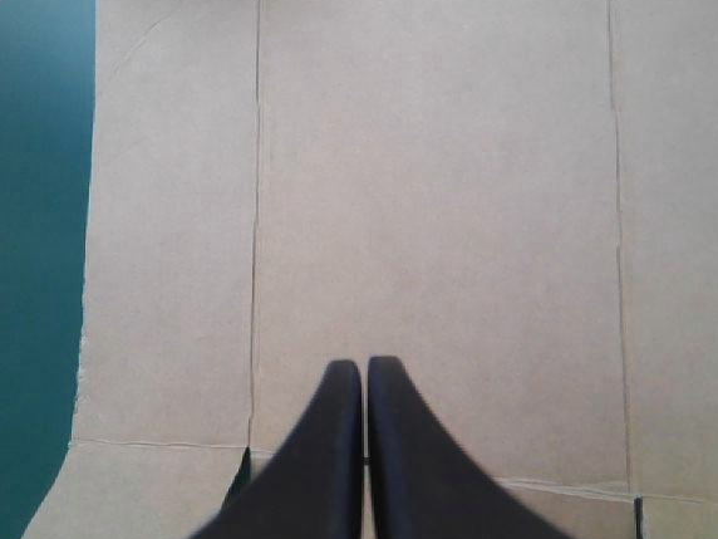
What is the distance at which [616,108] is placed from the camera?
0.254 meters

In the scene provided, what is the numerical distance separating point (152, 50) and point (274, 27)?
88 millimetres

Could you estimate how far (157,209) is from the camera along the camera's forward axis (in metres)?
0.366

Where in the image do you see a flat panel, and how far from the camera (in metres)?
(437, 197), 0.287 metres

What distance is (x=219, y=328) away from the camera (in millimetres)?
339

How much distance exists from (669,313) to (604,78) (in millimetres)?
99

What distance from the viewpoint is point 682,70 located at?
0.244m

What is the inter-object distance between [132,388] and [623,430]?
0.262m

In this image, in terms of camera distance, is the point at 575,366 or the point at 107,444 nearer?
the point at 575,366

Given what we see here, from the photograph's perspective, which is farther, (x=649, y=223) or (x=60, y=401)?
(x=60, y=401)

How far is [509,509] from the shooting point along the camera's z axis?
0.070 metres

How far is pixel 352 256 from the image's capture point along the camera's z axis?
0.306m

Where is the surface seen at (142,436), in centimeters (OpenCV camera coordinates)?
(-12.3, 9.5, 35.9)

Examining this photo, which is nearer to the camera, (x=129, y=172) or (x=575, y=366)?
(x=575, y=366)

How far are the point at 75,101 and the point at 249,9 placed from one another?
0.460ft

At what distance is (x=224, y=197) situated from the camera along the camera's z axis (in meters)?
0.344

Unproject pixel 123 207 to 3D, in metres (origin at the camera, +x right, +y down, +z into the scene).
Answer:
(-0.143, -0.038, 0.378)

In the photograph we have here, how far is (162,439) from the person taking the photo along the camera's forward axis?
1.155ft
